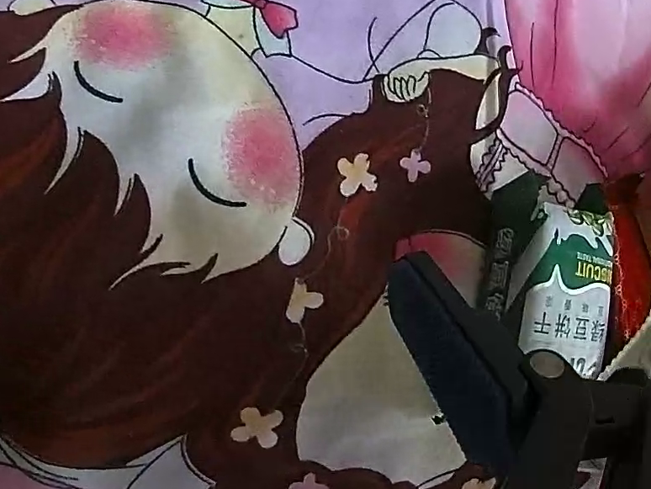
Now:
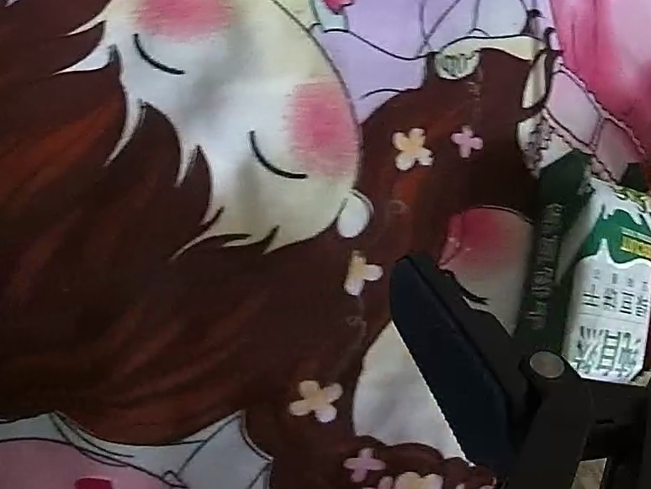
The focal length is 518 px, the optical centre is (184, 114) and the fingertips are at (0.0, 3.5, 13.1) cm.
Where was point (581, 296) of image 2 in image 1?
[531, 324]
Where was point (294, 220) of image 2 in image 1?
[234, 248]
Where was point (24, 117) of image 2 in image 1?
out of view
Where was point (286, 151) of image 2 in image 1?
[225, 179]
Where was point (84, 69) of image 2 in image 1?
[25, 97]
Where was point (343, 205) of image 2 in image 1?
[284, 233]
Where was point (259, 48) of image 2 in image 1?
[199, 74]
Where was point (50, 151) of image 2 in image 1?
out of view
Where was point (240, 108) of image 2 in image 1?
[178, 136]
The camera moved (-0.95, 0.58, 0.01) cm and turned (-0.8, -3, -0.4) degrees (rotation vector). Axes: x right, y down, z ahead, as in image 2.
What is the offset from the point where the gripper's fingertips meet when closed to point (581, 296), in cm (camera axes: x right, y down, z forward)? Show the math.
Match in image 1: (531, 324)
Lens distortion: large, but it has little effect on this depth
Without the rotation = (531, 324) rotated by (0.8, 3, 0.4) degrees = (568, 326)
Parallax in y = 326 - 296 = 30 px
Pixels from centre = 326 - 114 = 212 px
Depth = (focal length × move down - pixels from centre × move ahead) / parallax = (518 × 0.58 - 212 × 0.01) / 30 = (300.44 - 2.12) / 30 = 298.32 / 30 = 9.9 cm
Right of the camera ≈ 10.4 cm
Down from the camera ≈ 4.7 cm
Offset = (right, down, depth) - fingertips = (10.4, 4.7, 9.9) - (0.0, 3.5, 13.1) = (10.4, 1.2, -3.2) cm
Would closing now pinch that exact spot? no
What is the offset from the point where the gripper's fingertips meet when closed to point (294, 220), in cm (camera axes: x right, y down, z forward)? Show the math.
Match in image 1: (234, 248)
Lens distortion: small
Without the rotation = (234, 248) rotated by (0.8, 3, 0.4) degrees = (260, 242)
Parallax in x = 260 - 294 = -34 px
Pixels from centre = 260 - 184 = 76 px
Depth = (focal length × move right - pixels from centre × move ahead) / parallax = (518 × (-0.95) - 76 × 0.01) / (-34) = (-492.1 - 0.76) / (-34) = -492.86 / (-34) = 14.5 cm
Right of the camera ≈ 3.2 cm
Down from the camera ≈ 3.1 cm
Offset = (right, down, depth) - fingertips = (3.2, 3.1, 14.5) - (0.0, 3.5, 13.1) = (3.2, -0.4, 1.4) cm
Would closing now pinch that exact spot? maybe
